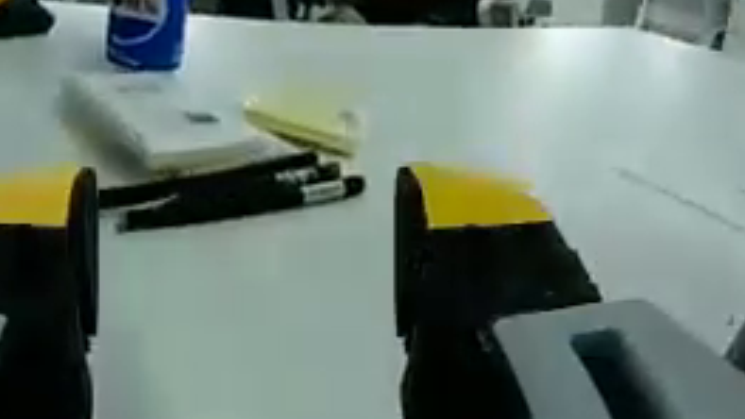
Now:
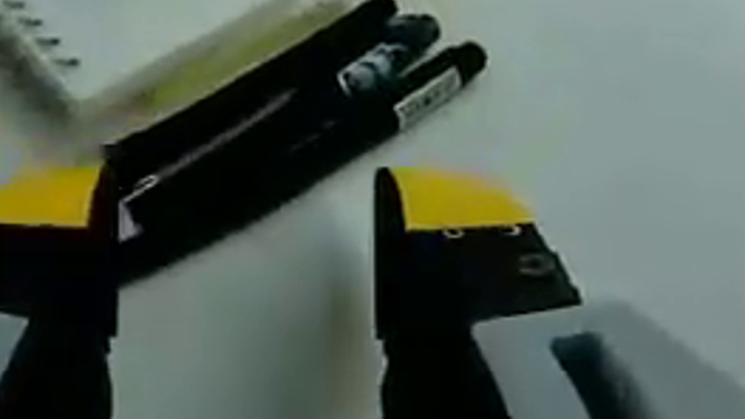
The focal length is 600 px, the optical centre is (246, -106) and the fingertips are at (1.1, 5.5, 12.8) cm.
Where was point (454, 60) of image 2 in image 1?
[343, 180]
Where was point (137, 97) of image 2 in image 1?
[175, 164]
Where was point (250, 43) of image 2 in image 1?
[237, 158]
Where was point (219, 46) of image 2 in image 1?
[221, 152]
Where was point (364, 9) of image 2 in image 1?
[300, 156]
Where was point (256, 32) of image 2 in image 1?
[240, 154]
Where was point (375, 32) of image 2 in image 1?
[302, 164]
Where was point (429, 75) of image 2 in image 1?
[325, 180]
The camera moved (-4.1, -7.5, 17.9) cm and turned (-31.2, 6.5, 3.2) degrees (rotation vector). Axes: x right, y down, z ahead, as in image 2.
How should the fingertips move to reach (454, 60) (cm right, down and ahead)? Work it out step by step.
In image 1: (343, 180)
Lens distortion: too large to triangulate
Depth ≈ 16.6 cm
Right of the camera ≈ 6.2 cm
Down from the camera ≈ 5.0 cm
Offset = (right, down, depth) − fingertips = (6.2, 5.0, 16.6) − (1.1, 5.5, 12.8) = (5.1, -0.5, 3.8) cm
Would closing now pinch that exact spot? no
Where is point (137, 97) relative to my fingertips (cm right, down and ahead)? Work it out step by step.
In image 1: (175, 164)
Lens distortion: too large to triangulate
Depth ≈ 14.1 cm
Right of the camera ≈ -2.7 cm
Down from the camera ≈ 5.0 cm
Offset = (right, down, depth) − fingertips = (-2.7, 5.0, 14.1) − (1.1, 5.5, 12.8) = (-3.8, -0.5, 1.3) cm
Would closing now pinch that exact spot? maybe
